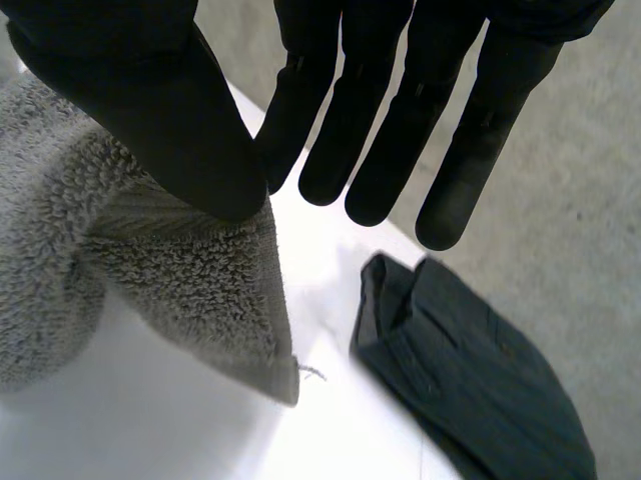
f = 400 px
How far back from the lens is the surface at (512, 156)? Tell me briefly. Around 0.616 m.
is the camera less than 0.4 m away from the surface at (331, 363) Yes
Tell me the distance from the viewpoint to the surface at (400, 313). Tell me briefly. Maybe 0.368 m.
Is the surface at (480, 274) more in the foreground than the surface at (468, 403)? No
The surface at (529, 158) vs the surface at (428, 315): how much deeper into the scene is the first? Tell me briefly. It's 0.274 m farther away.
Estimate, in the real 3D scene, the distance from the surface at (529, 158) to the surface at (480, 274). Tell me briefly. It comes to 0.211 m.
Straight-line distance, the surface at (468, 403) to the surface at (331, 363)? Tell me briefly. Somewhere around 0.105 m.
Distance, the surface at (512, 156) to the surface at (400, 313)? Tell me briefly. Approximately 0.391 m.
